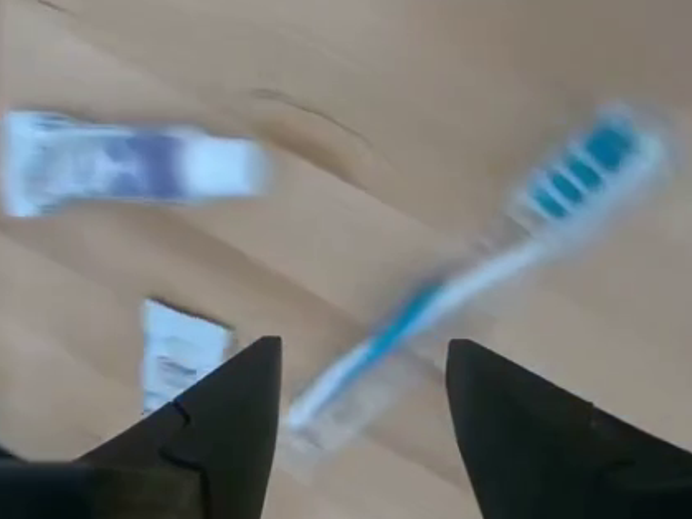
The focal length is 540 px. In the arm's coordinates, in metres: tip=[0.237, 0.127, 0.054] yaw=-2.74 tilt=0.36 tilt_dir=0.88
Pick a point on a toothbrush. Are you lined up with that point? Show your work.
Toothbrush: pixel (463, 296)
Going straight down, the gripper lands at: (428, 224)
Offset right in the image ≈ 0.013 m
Offset up in the image ≈ -0.020 m
Image right, in the arm's axes = (cos(yaw), sin(yaw)) = (cos(-2.74), sin(-2.74)) = (-0.920, -0.391)
Image up, in the arm's axes = (-sin(yaw), cos(yaw)) = (0.391, -0.920)
Move = offset right × image right + offset up × image up = 0.013 × (-0.920, -0.391) + (-0.020) × (0.391, -0.920) = (-0.020, 0.013) m
Target = tip + move = (0.237, 0.127) + (-0.020, 0.013) = (0.217, 0.140) m
Distance to move = √((-0.020)² + 0.013²) = 0.024 m
Lined up (within 0.02 m)? 0.024 ≥ 0.02, so no
